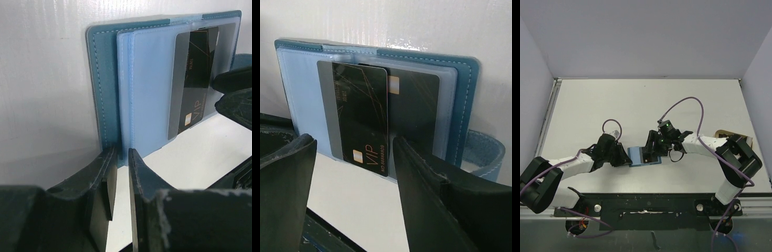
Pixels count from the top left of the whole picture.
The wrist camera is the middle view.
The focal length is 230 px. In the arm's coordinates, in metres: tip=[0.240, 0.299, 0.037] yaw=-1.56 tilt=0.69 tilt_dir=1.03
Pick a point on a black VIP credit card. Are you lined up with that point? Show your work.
Black VIP credit card: at (363, 118)
Where the gripper would land if lowered straight down: (364, 130)
Error right in the picture ≈ -0.002 m
Error up in the picture ≈ 0.008 m
Picture right, in the arm's axes = (cos(yaw), sin(yaw)) = (cos(-1.56), sin(-1.56)) = (0.011, -1.000)
Picture up, in the arm's axes = (-sin(yaw), cos(yaw)) = (1.000, 0.011)
Move = error right × picture right + error up × picture up = -0.002 × (0.011, -1.000) + 0.008 × (1.000, 0.011) = (0.008, 0.002) m
Goal = tip + move = (0.240, 0.299) + (0.008, 0.002) = (0.248, 0.301) m
Length of the move = √(0.008² + 0.002²) = 0.008 m
Lined up (within 0.02 m)? 0.008 < 0.02, so yes
